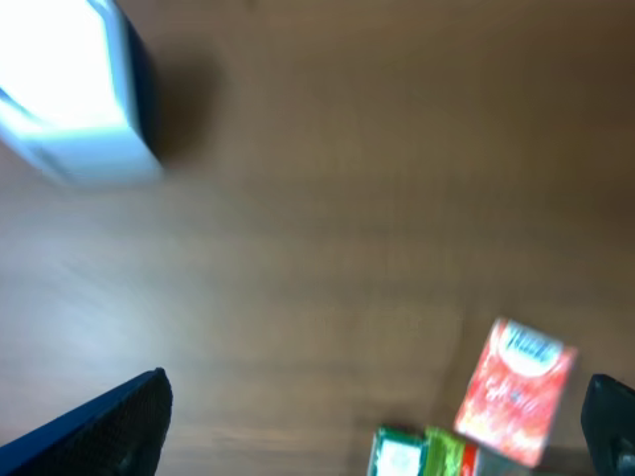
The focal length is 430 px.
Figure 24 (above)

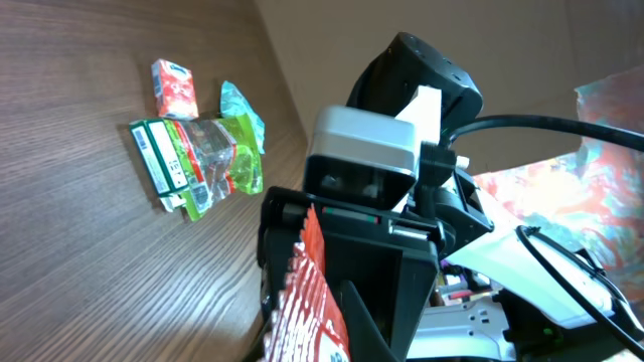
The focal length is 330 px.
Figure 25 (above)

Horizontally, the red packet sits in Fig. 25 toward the left.
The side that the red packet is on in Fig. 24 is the right.
